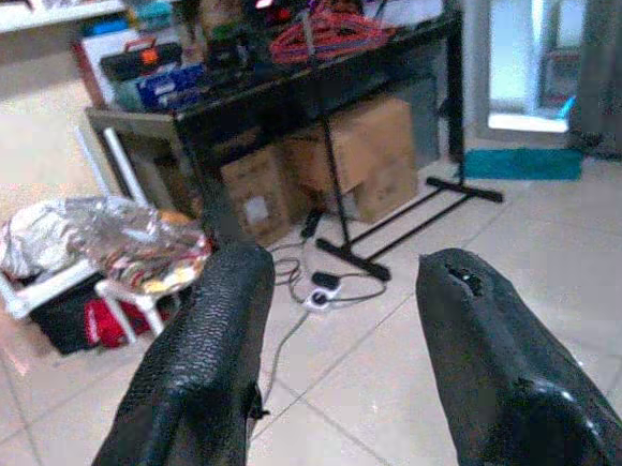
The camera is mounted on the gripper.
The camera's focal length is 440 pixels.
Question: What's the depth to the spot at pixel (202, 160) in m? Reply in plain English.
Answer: The camera is 1.18 m from the spot at pixel (202, 160).

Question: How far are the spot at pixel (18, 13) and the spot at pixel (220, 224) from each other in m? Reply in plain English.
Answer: About 0.89 m, straight-line.

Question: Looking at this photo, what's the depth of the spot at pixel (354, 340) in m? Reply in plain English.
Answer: 1.22 m from the camera.

